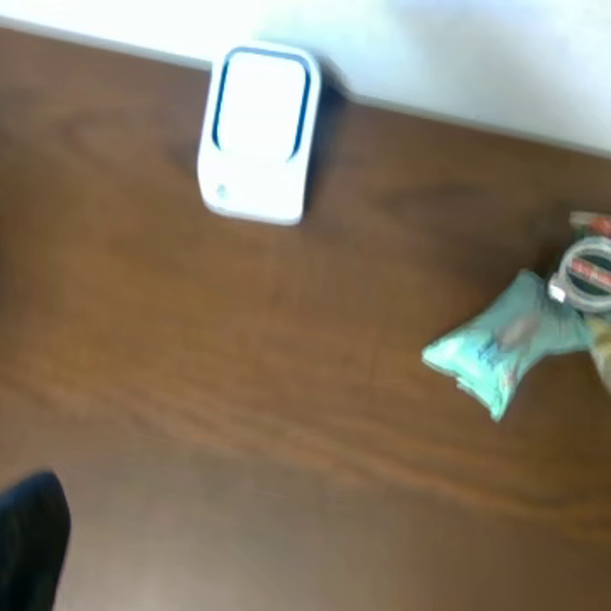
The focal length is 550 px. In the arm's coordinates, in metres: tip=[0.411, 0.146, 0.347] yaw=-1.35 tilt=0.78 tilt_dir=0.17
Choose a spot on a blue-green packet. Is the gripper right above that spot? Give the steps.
Blue-green packet: pixel (530, 328)
Where the gripper would land: (313, 503)
Offset right in the picture: about 0.170 m
Offset up in the picture: about 0.133 m
Picture right, in the arm's axes = (cos(yaw), sin(yaw)) = (cos(-1.35), sin(-1.35)) = (0.219, -0.976)
Picture up, in the arm's axes = (-sin(yaw), cos(yaw)) = (0.976, 0.219)
Move = offset right * picture right + offset up * picture up = 0.170 * (0.219, -0.976) + 0.133 * (0.976, 0.219) = (0.167, -0.137) m
Target = tip + move = (0.411, 0.146) + (0.167, -0.137) = (0.578, 0.009) m
Length of the move = sqrt(0.167^2 + (-0.137)^2) = 0.216 m
Lined up (within 0.02 m)? 0.216 >= 0.02, so no
